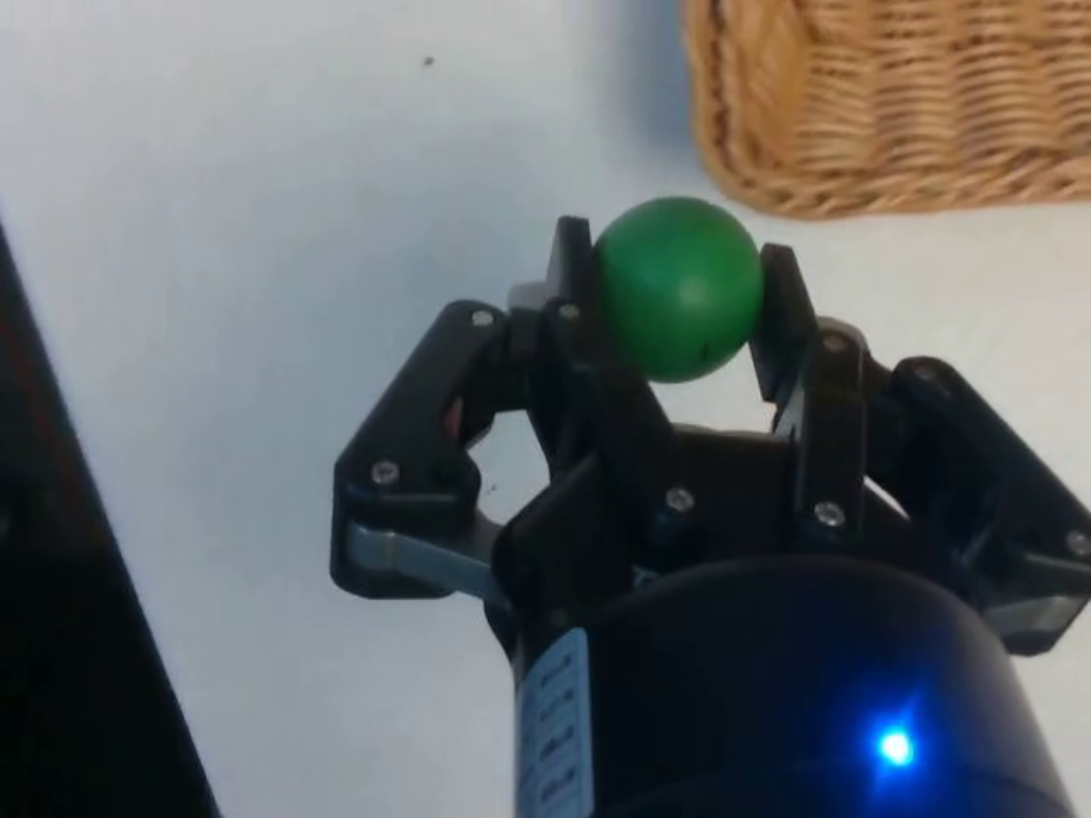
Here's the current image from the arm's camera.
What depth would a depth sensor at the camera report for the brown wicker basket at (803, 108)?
approximately 12.8 inches

